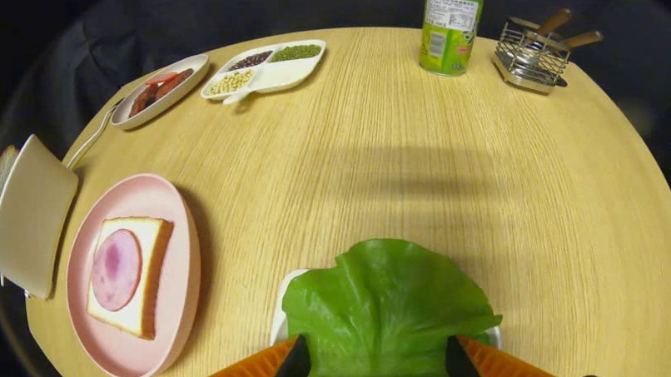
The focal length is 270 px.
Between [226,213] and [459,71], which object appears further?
[459,71]

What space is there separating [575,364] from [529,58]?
36.8 centimetres

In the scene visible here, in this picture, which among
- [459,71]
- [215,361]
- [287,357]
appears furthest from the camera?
[459,71]

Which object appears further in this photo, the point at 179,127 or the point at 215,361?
the point at 179,127

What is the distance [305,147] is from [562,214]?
0.768ft

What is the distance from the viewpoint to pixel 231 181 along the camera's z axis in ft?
0.785

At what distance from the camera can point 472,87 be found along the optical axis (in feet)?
0.897

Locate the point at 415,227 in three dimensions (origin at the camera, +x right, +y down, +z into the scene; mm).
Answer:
(56, 31, 186)

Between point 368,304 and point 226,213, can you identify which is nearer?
point 368,304

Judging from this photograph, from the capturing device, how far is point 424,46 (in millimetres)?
275

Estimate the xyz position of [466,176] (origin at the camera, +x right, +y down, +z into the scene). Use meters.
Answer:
(0.104, -0.014, 0.203)

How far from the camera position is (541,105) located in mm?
249

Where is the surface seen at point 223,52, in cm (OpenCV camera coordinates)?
(-24.8, -34.2, 47.8)

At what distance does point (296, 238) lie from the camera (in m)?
0.197

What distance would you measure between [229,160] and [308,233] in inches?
4.94

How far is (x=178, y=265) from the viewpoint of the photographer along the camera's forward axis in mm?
188

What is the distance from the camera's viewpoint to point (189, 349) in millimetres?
155

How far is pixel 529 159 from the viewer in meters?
0.205

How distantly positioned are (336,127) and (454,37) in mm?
179

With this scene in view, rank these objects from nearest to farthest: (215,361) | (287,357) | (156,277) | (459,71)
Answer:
(287,357), (215,361), (156,277), (459,71)

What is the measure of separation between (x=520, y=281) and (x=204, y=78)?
527mm

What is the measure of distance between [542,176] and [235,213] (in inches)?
10.59

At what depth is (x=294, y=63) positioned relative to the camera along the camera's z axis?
0.325m
